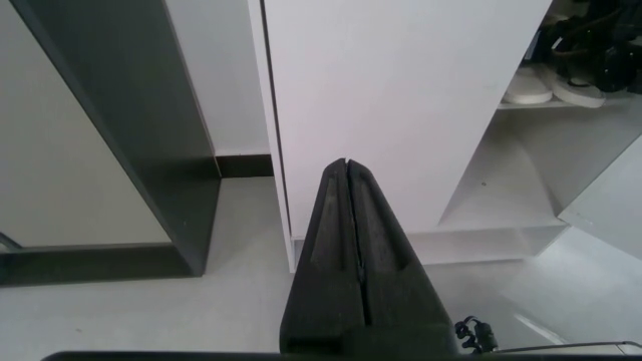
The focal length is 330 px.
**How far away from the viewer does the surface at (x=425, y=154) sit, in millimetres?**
About 416 millimetres from the camera.

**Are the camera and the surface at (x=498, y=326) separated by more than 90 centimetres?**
No.

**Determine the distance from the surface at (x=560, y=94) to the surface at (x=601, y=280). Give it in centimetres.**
approx 44.7 centimetres

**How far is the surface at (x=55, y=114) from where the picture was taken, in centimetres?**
33.4 centimetres from the camera.

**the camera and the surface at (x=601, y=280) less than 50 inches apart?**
Yes.

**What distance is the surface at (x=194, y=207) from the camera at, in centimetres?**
It's roughly 60.9 centimetres from the lens.

